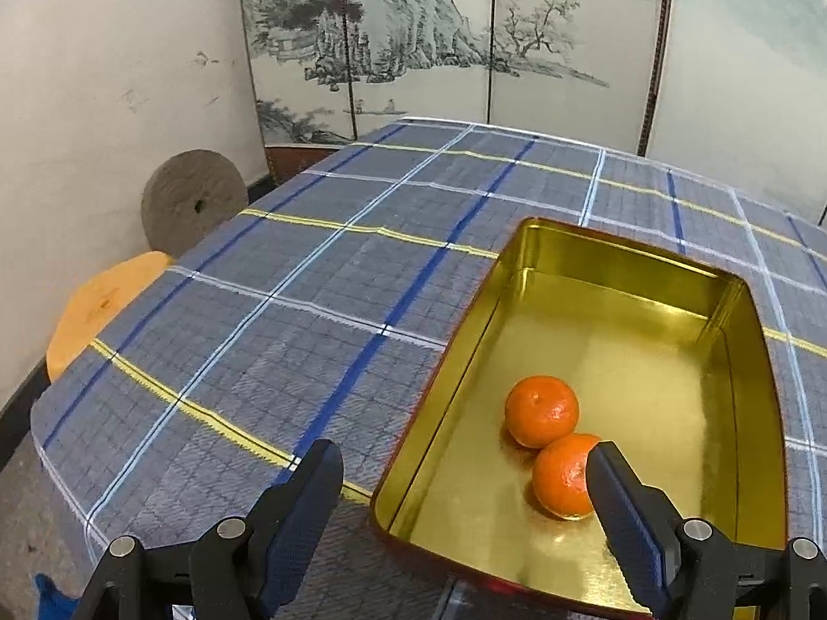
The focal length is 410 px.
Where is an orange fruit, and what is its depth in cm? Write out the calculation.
Pixel: (540, 404)
Endpoints: (507, 427), (573, 392)
Span in the image = sqrt((573 - 507)**2 + (427 - 392)**2) = 75 px
Real span ~ 3.7 cm
Distance from the camera = focal length * real span / span in the image = 410 * 3.7 / 75 = 20.2 cm
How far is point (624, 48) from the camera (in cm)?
68.3
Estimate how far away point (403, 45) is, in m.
1.005
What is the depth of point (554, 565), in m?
0.164
